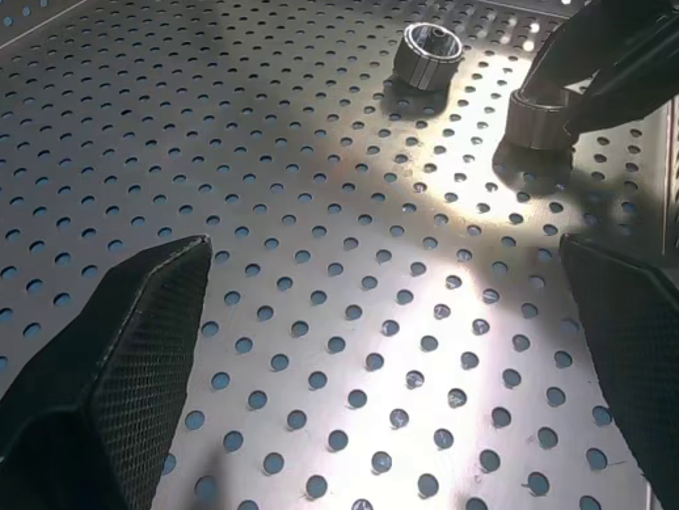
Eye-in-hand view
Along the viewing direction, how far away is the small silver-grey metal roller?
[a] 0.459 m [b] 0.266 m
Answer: [b] 0.266 m
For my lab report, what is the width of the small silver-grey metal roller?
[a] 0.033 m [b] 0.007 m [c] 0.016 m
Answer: [a] 0.033 m
